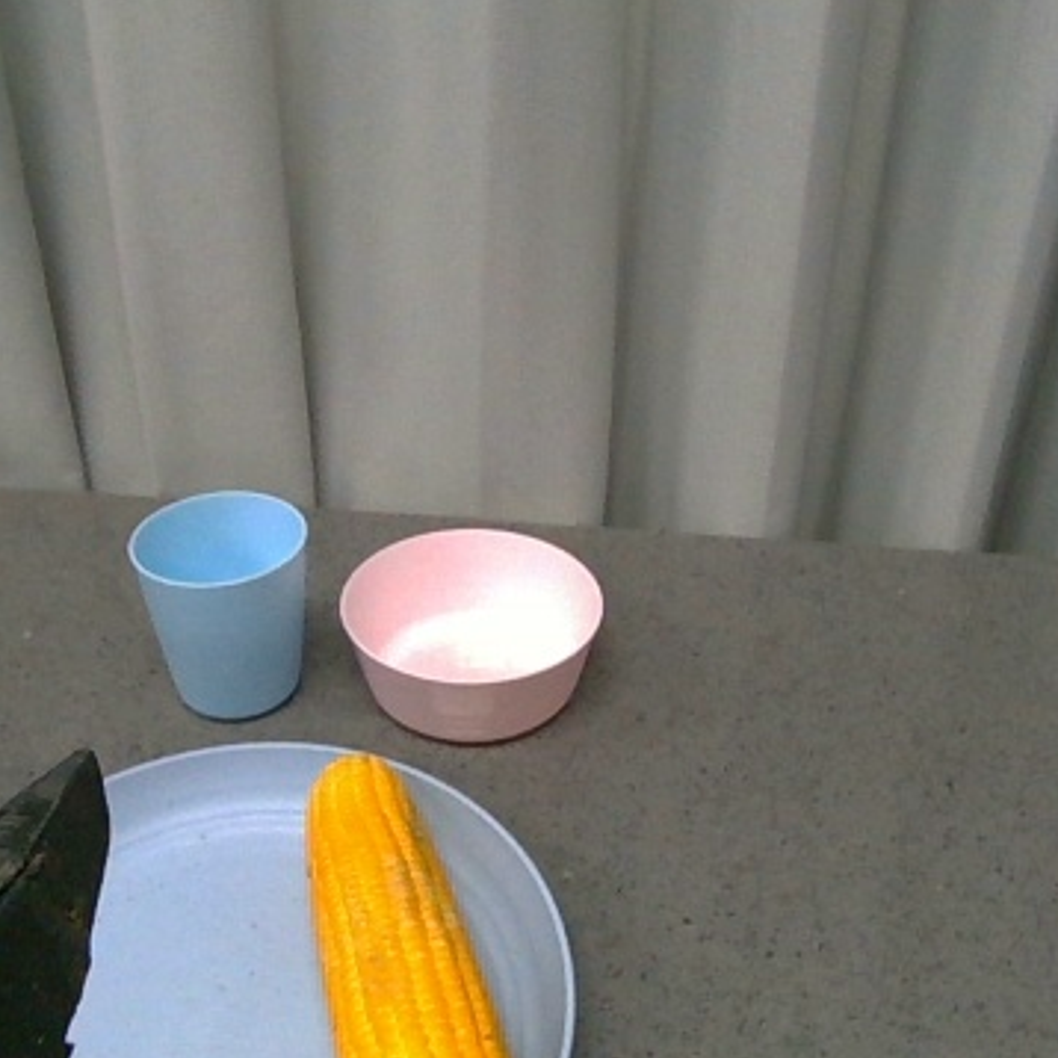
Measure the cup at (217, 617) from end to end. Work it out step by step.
True span ≈ 10.3 cm
Edges: (217, 492), (217, 716)
Span in pixels = 716 − 492 = 224 px
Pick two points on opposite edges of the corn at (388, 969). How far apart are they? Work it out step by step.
True span ≈ 4.7 cm
Edges: (326, 987), (471, 946)
Span in pixels = √((471 − 326)² + (987 − 946)²) = 151 px
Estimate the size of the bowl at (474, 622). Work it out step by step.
True span ≈ 11.4 cm
Edges: (347, 635), (595, 635)
Span in pixels = 595 − 347 = 248 px
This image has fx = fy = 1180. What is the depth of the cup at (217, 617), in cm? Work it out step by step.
Distance from the camera = focal length × true span ÷ span in pixels = 1180 × 10.3 ÷ 224 = 54.3 cm
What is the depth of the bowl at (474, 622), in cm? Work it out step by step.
Distance from the camera = focal length × true span ÷ span in pixels = 1180 × 11.4 ÷ 248 = 54.2 cm
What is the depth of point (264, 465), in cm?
69.5
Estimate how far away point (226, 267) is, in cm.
62.4
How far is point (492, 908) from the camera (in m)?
0.421
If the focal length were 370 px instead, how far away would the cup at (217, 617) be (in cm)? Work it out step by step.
Distance from the camera = focal length × true span ÷ span in pixels = 370 × 10.3 ÷ 224 = 17.0 cm
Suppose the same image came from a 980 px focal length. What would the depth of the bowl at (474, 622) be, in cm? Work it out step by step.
Distance from the camera = focal length × true span ÷ span in pixels = 980 × 11.4 ÷ 248 = 45.0 cm
